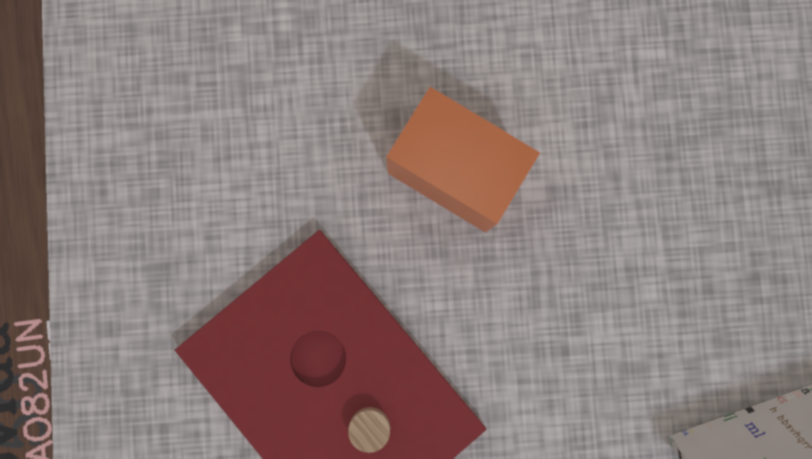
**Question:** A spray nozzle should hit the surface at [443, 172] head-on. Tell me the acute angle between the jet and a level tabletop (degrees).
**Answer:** 90

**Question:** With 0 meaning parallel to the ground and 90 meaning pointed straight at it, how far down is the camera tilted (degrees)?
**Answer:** 85

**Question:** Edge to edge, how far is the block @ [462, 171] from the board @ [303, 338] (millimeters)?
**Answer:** 39

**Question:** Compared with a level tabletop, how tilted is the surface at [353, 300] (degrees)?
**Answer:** 0

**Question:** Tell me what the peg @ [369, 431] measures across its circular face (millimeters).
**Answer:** 17

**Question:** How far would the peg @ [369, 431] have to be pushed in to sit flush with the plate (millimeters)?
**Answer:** 9

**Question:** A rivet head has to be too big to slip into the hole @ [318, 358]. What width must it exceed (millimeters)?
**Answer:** 24

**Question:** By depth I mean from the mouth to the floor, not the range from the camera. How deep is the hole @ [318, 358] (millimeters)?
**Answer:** 5

